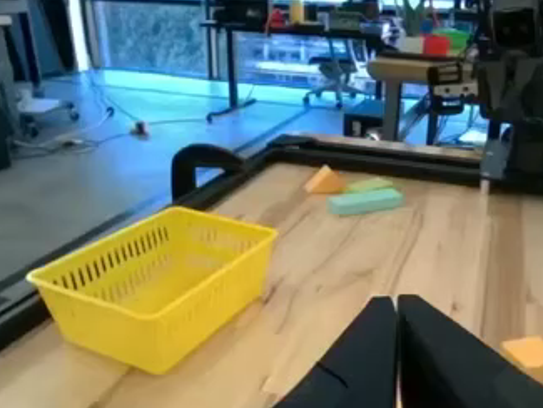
- Which object lies further away from the lens, point column 228, row 357 or point column 191, row 248?
- Point column 191, row 248
- What's the extra depth of point column 121, row 7 beyond point column 50, row 208 in meters?
- 2.306 m
- Calculate the distance from point column 191, row 248 to point column 50, row 208. In meters, please.
- 2.813 m
